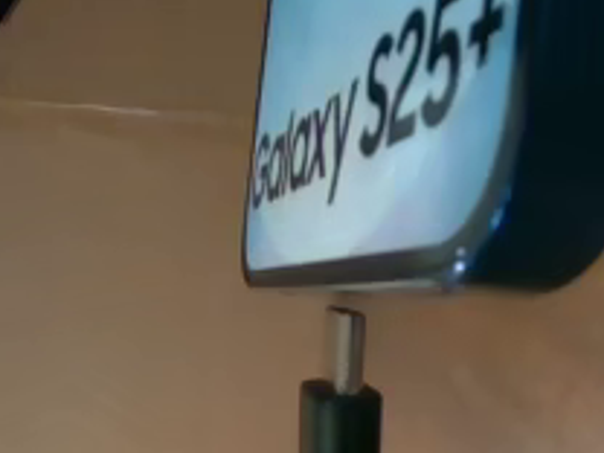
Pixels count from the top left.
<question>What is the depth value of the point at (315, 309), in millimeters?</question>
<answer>871 millimeters</answer>
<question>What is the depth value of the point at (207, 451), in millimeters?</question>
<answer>877 millimeters</answer>
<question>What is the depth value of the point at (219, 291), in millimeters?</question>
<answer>850 millimeters</answer>
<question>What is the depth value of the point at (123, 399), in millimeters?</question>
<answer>852 millimeters</answer>
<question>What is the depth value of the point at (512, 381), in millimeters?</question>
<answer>443 millimeters</answer>
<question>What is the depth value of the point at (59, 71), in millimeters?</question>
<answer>786 millimeters</answer>
